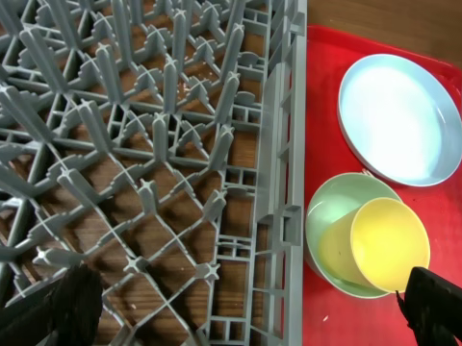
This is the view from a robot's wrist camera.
<question>I need the yellow cup at the red tray at (455,207). Do I move it left or right in the picture?
(1) left (2) right</question>
<answer>(2)</answer>
<question>Does moving the gripper forward 17 cm result in the fingertips passing the white plate at (399,116)?
(1) No (2) Yes</question>
<answer>(1)</answer>
<question>Tell me whether the red tray at (455,207) needs to go down or up in the image to reach the white plate at (399,116).
(1) down (2) up</question>
<answer>(2)</answer>
<question>Can you tell if the white plate at (399,116) is to the left of your hand?
(1) No (2) Yes</question>
<answer>(1)</answer>
<question>On screen, must the yellow cup move down or up to reach the white plate at (399,116)?
(1) down (2) up</question>
<answer>(2)</answer>
